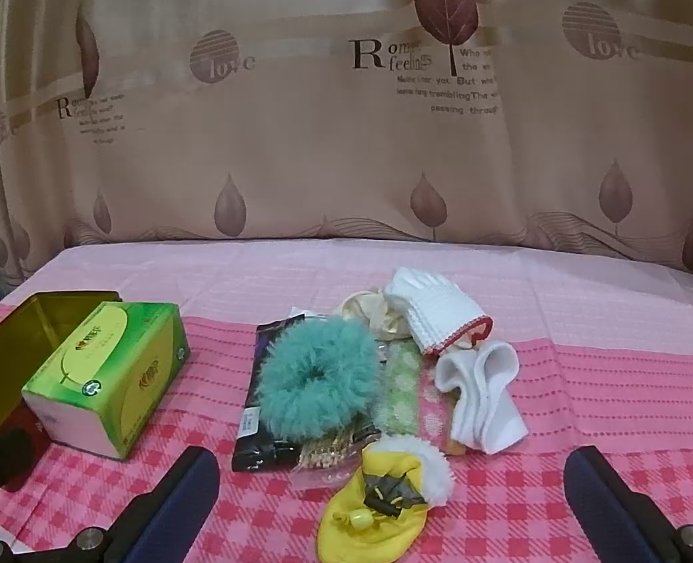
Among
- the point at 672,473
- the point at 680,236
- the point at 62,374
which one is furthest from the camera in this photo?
the point at 680,236

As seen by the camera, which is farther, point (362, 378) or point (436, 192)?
point (436, 192)

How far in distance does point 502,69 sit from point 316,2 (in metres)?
0.242

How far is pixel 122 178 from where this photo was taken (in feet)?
2.016

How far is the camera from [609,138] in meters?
0.430

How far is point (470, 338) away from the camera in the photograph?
11.87 inches

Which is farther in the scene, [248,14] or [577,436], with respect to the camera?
[248,14]

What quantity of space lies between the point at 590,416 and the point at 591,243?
32.7 centimetres

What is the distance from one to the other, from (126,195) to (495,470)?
67.7cm

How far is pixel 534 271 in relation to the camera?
473 mm

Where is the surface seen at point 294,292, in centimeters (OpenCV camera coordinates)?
(-5.9, 1.2, 46.1)

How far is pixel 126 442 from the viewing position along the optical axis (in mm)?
258

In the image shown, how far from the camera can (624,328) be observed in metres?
0.358

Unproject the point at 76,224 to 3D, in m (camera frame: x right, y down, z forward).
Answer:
(-0.543, -0.129, 0.692)

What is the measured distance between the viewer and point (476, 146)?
0.444 metres

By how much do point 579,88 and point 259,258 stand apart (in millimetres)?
472

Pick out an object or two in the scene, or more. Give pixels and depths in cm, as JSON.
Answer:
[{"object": "beige curtain", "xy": [394, 111], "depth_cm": 48.1}, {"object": "fluffy teal scrunchie", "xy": [318, 388], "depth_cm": 24.8}, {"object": "yellow baby sock", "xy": [374, 518], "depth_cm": 18.9}, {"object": "white glove", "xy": [434, 304], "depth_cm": 30.2}, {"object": "pink checked tablecloth", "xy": [517, 544], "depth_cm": 18.2}]

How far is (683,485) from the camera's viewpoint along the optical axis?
7.41 inches
